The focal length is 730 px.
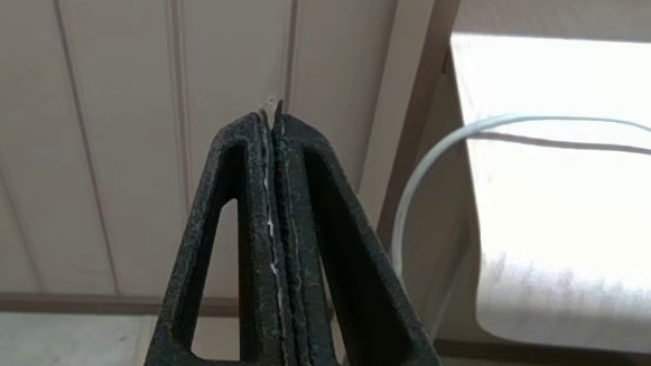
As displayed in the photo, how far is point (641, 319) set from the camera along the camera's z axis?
446 millimetres

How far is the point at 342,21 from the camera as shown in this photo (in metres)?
0.747

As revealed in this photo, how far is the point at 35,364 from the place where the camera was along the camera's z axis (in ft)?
3.495

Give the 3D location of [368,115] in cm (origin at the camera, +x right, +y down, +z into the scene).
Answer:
(4.5, -7.7, 85.1)

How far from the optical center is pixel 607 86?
1.718 feet

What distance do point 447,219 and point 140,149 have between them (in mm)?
436

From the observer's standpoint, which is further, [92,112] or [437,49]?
[92,112]

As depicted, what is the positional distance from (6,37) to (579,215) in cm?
57.3

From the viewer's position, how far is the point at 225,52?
2.514 feet

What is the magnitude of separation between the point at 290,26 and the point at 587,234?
15.66 inches

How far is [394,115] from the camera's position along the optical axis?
25.59 inches

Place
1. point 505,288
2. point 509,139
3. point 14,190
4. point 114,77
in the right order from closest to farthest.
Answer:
1. point 505,288
2. point 509,139
3. point 114,77
4. point 14,190

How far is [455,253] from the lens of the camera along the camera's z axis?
1.894ft

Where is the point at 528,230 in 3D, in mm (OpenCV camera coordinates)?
(114, 27, 447)

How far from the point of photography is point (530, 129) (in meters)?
0.491

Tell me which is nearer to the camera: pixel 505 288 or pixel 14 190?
pixel 505 288

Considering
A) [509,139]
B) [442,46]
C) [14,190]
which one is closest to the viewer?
[509,139]

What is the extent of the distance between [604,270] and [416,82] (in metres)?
0.198

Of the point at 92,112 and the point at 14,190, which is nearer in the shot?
the point at 92,112

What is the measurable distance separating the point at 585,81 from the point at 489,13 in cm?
8.7

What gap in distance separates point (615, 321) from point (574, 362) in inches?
31.91

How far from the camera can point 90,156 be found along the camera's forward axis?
0.870m

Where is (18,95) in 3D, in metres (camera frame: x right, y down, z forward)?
(-0.347, -0.099, 0.786)
